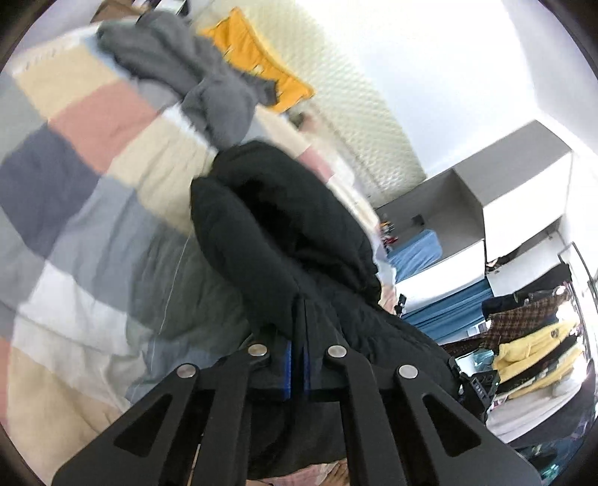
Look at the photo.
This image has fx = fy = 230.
How far away from the viewer does the quilted cream headboard at <354, 104> sit?
approx. 109.3 centimeters
Give an estimate of the distance between the grey garment at <209, 89> and pixel <276, 56>.
approx. 67.5 centimeters
How far off is the grey garment at <209, 89> from whoever took this picture?
approx. 44.8 centimeters
Tell me which of pixel <276, 56> and the black padded jacket at <284, 239> is more distant from the lens.
pixel <276, 56>
Given pixel <139, 391> and pixel <174, 256>, return the one closer to the camera.
pixel <139, 391>
Check if pixel <148, 102> is closer to camera than pixel <191, 72>.
yes
What's the range from the camera to pixel <226, 181>?
approx. 32.7 centimeters
So how far away from us is pixel <209, 289> in this picture?
approx. 30.4 centimeters
